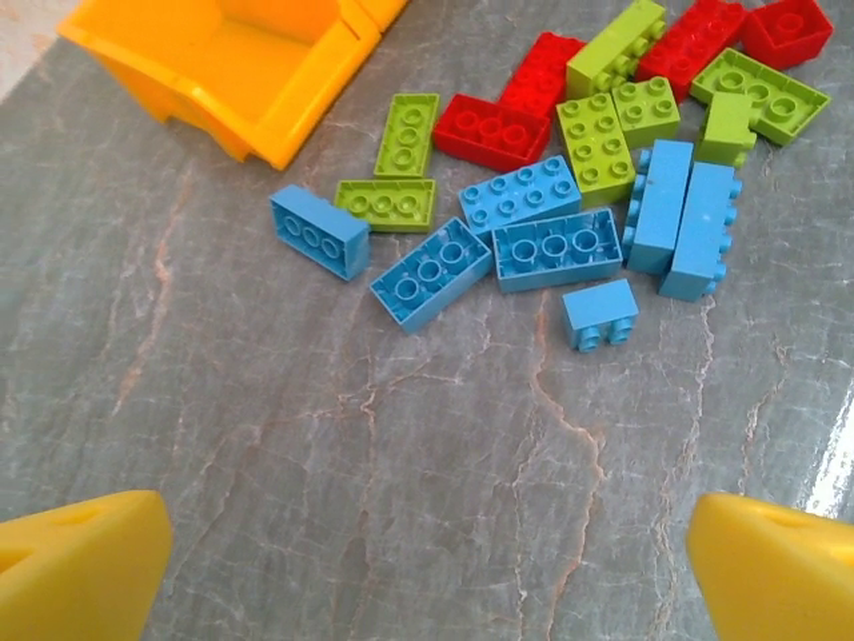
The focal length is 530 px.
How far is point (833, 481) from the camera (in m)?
0.234
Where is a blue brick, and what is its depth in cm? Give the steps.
Location: (434, 274)
Edge pixels: (389, 312), (477, 239)
Size in the image = sqrt((477 - 389)**2 + (312 - 239)**2) = 114 px
True size ~ 6.5 cm
Distance = focal length * true size / size in the image = 530 * 6.5 / 114 = 30.2 cm
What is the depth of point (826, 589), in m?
0.064
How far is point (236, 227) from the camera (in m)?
0.360
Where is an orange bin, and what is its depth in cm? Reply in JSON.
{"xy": [247, 70], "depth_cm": 40.9}
